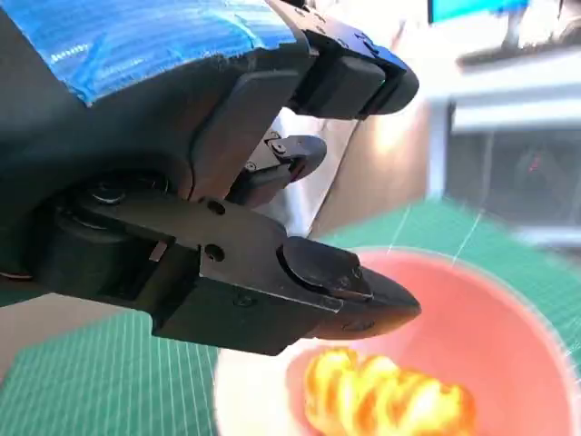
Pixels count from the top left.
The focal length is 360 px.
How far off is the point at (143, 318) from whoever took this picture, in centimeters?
41.7 centimeters.

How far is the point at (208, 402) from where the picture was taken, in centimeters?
30.7 centimeters.

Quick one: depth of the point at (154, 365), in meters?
0.353 meters.

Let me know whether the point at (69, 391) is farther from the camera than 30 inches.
No.

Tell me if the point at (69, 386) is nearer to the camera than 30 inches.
Yes.

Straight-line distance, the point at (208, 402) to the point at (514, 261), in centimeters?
33.8 centimeters.

